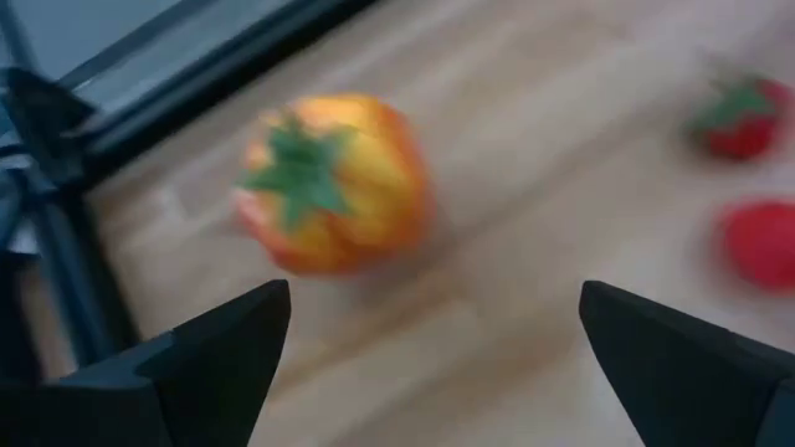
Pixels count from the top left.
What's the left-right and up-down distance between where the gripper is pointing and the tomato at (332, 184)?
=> Along its own axes, the gripper should go toward the tomato at (332, 184) by 3 cm to the left and 2 cm up.
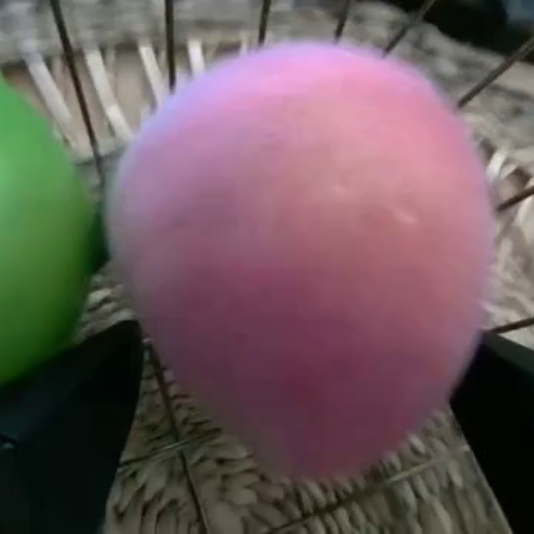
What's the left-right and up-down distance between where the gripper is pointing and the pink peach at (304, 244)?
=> Along its own axes, the gripper should go toward the pink peach at (304, 244) by 0 cm to the left and 4 cm up.
